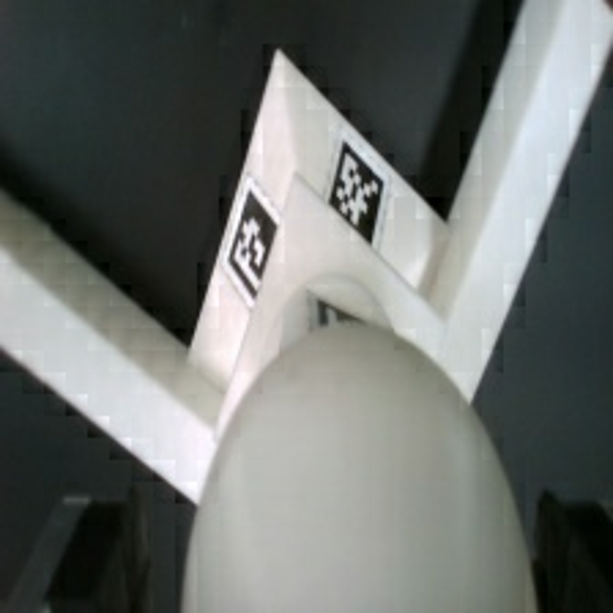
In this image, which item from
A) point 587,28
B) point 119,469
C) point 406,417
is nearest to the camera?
point 406,417

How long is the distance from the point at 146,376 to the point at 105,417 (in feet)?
0.058

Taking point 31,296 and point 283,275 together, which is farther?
point 31,296

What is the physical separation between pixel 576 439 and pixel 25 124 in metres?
0.269

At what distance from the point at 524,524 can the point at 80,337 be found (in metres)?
0.216

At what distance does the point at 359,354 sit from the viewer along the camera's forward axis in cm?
7.4

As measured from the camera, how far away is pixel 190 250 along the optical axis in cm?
19.2

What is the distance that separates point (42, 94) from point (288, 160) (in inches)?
4.06

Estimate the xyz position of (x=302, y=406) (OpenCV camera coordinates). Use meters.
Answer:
(-0.001, 0.009, 0.069)

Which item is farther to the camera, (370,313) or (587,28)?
(587,28)

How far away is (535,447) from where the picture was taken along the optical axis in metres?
0.219

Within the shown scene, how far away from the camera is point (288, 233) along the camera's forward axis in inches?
5.18

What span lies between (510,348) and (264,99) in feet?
0.440

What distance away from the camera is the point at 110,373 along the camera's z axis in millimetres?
166

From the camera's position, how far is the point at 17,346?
0.160 metres

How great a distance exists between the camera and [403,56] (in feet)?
0.607

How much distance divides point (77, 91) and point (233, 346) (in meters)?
0.087

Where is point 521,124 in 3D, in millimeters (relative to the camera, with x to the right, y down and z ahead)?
(79, -37, 162)

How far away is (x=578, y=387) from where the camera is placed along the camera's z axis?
0.216 metres

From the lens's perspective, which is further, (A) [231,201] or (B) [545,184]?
(A) [231,201]

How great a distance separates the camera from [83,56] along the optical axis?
177mm

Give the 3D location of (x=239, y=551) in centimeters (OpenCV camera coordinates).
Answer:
(-1.1, 2.1, 6.6)

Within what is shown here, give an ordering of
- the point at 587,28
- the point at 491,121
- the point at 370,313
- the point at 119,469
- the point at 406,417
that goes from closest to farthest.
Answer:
the point at 406,417, the point at 370,313, the point at 587,28, the point at 491,121, the point at 119,469
